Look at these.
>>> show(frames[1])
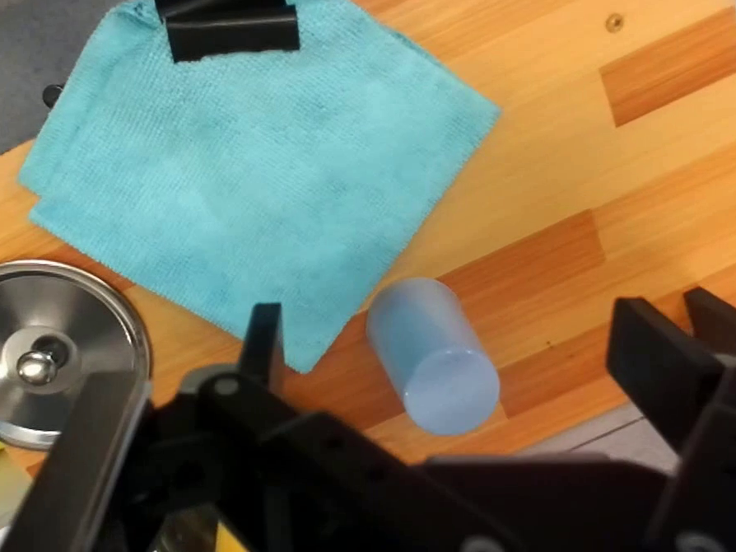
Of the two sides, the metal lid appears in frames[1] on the left.
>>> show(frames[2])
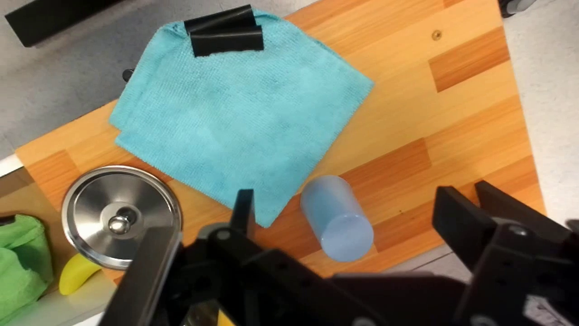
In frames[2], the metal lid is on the left.
